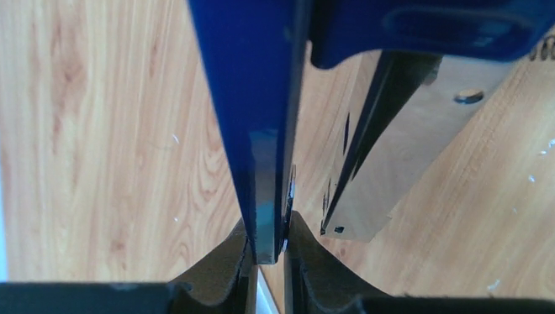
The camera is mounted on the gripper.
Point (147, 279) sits 0.32 meters from the camera.
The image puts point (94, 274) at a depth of 0.37 meters.
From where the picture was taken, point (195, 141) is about 0.25 meters away.
